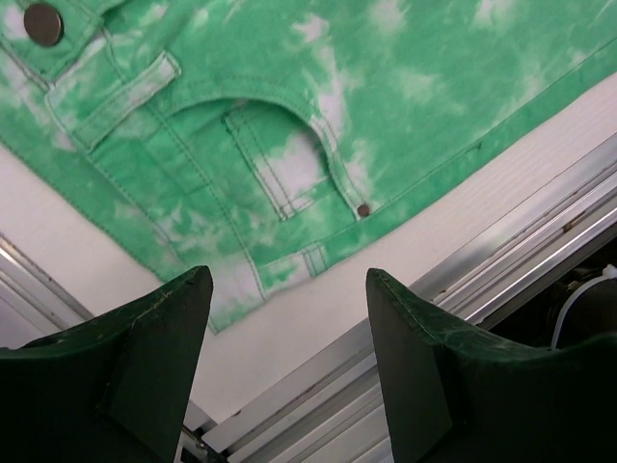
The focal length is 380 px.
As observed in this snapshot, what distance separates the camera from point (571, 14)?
8.33 inches

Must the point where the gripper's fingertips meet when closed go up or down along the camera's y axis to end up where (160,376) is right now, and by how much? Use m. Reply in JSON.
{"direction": "down", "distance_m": 0.021}

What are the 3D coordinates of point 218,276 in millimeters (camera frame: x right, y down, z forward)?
(-48, 24, 219)

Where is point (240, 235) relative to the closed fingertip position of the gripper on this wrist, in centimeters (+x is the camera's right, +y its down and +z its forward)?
(-2.8, -1.6, 6.0)

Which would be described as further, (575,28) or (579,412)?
(575,28)

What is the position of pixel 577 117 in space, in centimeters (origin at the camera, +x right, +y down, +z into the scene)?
(17.4, -7.4, 23.5)

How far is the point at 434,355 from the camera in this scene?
0.241 feet

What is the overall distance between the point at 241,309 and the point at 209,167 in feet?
0.280

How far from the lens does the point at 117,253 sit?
0.223 metres

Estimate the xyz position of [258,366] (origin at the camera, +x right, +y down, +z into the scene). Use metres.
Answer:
(-0.029, 0.090, 0.260)

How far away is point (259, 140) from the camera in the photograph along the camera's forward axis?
190 mm

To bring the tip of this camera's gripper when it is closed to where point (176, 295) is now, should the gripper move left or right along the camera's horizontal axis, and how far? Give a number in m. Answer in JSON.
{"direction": "left", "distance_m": 0.032}

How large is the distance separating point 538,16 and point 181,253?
0.784 ft

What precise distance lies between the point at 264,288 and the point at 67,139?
0.131 m

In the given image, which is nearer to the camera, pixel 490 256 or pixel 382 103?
pixel 382 103

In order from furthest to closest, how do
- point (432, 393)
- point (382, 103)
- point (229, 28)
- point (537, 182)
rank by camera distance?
1. point (537, 182)
2. point (382, 103)
3. point (229, 28)
4. point (432, 393)

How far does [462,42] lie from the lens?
0.204 meters

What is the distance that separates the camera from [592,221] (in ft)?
0.850

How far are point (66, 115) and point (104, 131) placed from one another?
18mm

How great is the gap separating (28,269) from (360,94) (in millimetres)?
213

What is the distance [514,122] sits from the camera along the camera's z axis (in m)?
0.219

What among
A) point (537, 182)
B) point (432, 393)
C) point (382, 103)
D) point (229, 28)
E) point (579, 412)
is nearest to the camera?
point (579, 412)

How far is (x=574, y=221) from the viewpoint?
0.845ft

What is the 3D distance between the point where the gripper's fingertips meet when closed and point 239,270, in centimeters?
7.4

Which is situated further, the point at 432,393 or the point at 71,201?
the point at 71,201

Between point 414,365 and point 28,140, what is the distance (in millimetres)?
213

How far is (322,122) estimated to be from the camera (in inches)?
7.29
